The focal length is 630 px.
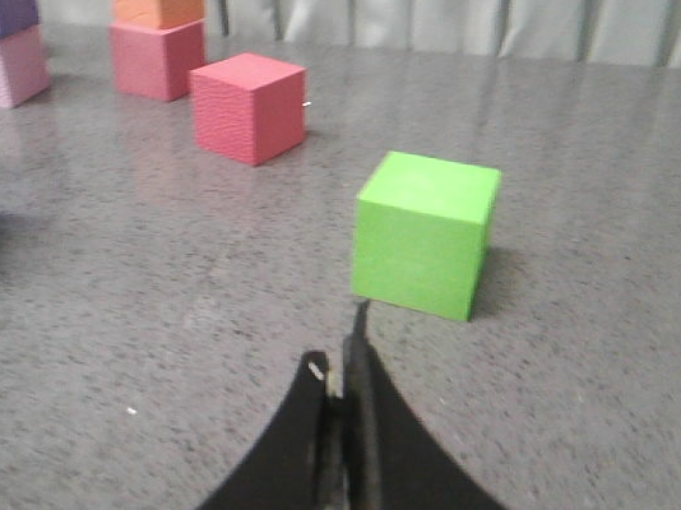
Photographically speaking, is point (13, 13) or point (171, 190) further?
point (13, 13)

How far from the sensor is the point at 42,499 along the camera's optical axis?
0.745ft

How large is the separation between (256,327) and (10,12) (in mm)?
371

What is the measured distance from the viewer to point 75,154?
1.510 feet

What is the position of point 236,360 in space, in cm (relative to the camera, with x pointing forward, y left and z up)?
(28.9, 4.8, -4.8)

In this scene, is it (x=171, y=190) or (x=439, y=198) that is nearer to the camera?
(x=439, y=198)

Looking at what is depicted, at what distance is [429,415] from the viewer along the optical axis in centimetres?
26.7

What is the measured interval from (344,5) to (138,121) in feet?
1.043

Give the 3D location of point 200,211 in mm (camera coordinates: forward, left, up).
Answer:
(400, 90, 28)

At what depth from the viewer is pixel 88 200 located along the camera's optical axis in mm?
405

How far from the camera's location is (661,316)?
33.0 centimetres

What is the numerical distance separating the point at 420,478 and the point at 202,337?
0.787 feet

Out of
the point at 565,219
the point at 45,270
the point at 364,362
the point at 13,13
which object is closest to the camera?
the point at 364,362

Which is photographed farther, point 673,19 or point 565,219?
point 673,19

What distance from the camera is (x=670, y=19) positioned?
2.237ft

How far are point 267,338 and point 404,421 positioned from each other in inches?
8.67

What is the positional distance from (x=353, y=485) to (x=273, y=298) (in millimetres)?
238

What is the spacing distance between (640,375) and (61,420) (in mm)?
252

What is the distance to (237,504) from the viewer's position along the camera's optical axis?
0.229 ft

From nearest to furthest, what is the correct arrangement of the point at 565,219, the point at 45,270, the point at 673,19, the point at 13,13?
the point at 45,270 < the point at 565,219 < the point at 13,13 < the point at 673,19

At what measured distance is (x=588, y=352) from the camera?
305 millimetres

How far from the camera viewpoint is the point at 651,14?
674mm

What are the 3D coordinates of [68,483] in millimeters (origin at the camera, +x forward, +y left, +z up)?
(232, 99, -83)
